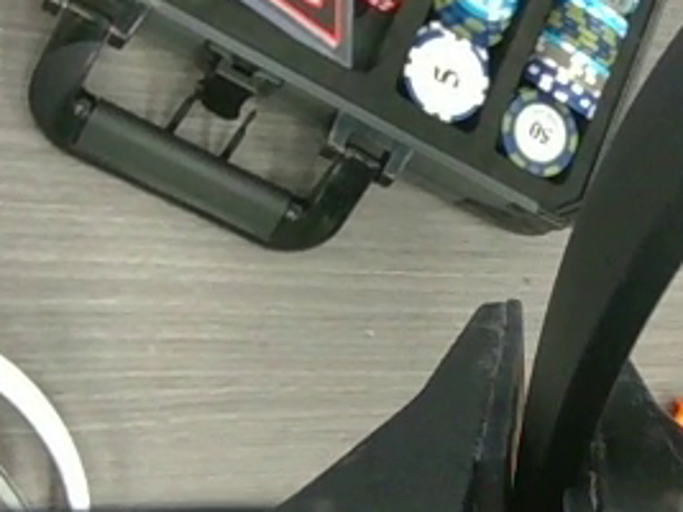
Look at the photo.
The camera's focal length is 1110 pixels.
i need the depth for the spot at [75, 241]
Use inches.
19.0 inches
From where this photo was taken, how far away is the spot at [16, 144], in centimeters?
48.0 centimeters
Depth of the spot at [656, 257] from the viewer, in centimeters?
8.2 centimeters
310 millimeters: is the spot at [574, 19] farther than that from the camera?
yep
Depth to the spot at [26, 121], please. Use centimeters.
48.2 centimeters
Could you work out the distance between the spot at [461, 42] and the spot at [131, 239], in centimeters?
16.5 centimeters
